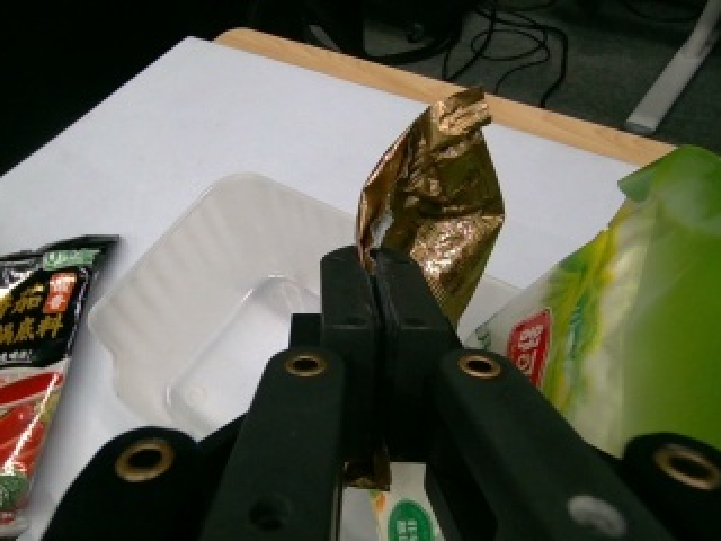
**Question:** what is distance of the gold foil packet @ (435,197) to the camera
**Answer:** 13.0cm

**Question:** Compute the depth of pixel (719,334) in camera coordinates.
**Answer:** 10.8cm

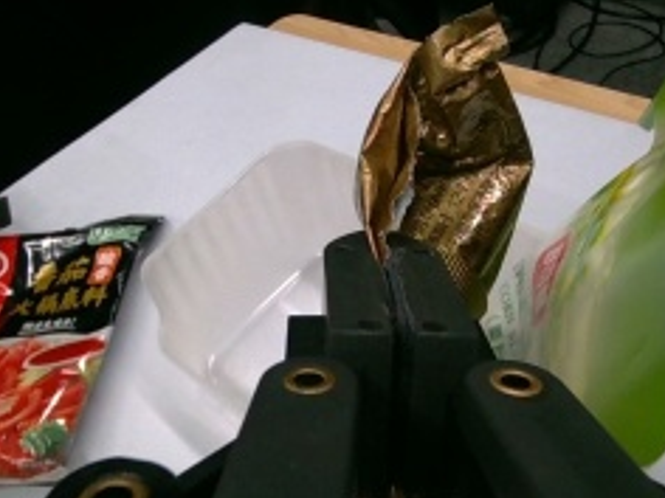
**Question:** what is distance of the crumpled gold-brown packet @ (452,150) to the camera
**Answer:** 12.7cm

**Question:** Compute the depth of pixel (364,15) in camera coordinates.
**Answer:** 162.1cm

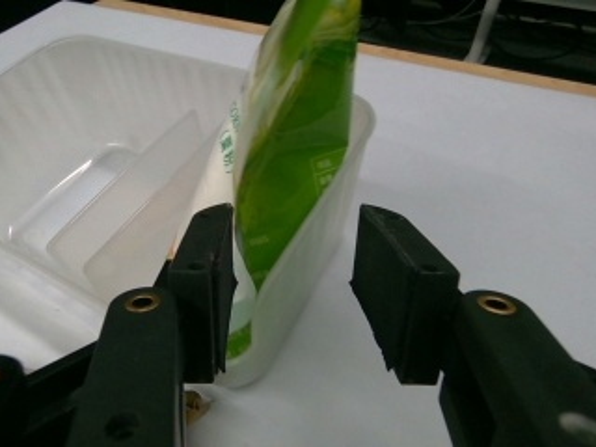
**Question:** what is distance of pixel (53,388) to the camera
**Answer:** 6.1cm

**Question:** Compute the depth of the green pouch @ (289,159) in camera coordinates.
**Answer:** 16.1cm

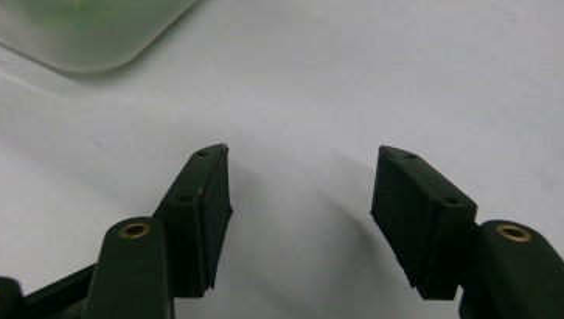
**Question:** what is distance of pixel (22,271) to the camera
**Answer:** 8.9cm

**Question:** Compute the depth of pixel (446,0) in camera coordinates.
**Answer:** 19.9cm

